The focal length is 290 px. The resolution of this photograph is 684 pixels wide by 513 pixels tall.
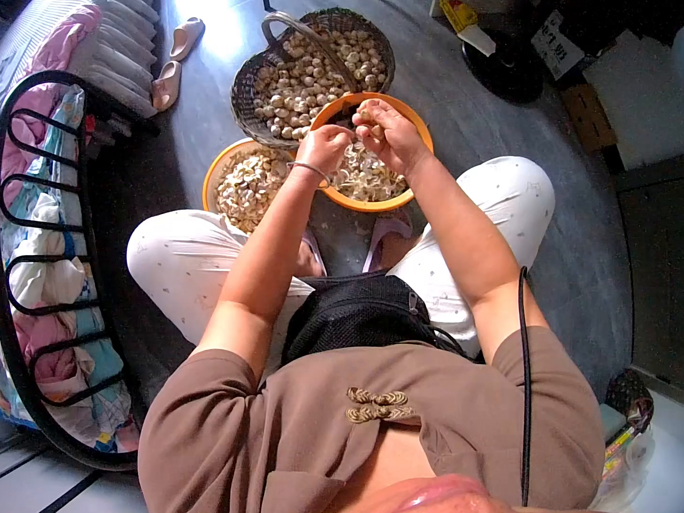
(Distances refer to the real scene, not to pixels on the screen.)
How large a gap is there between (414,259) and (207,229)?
0.34 metres

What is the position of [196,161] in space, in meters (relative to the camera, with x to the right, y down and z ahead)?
(-0.494, -0.332, 0.884)

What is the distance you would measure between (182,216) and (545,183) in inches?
22.39

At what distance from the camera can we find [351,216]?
2.783 feet

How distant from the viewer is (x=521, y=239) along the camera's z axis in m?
0.38

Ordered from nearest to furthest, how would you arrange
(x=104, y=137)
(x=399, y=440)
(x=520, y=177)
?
(x=399, y=440), (x=520, y=177), (x=104, y=137)

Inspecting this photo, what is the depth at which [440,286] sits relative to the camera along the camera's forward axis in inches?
17.16

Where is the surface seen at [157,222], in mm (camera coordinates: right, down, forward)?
(-280, -53, 382)

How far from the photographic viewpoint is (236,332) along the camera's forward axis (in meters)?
0.31

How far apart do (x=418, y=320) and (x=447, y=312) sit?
0.07 meters

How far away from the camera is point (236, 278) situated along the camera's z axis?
381 millimetres

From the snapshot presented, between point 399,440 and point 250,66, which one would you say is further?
point 250,66

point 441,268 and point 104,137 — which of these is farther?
point 104,137

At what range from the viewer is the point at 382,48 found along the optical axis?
70.1 cm

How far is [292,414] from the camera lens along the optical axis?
21.6 cm

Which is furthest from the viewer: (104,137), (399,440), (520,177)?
(104,137)

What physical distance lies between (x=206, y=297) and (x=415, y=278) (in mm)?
324

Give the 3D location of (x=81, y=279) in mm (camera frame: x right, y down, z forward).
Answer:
(-491, 43, 391)

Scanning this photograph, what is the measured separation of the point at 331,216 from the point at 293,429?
0.71m

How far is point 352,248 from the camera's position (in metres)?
0.85

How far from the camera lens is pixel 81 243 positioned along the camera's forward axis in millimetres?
441

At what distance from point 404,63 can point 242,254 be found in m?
0.90
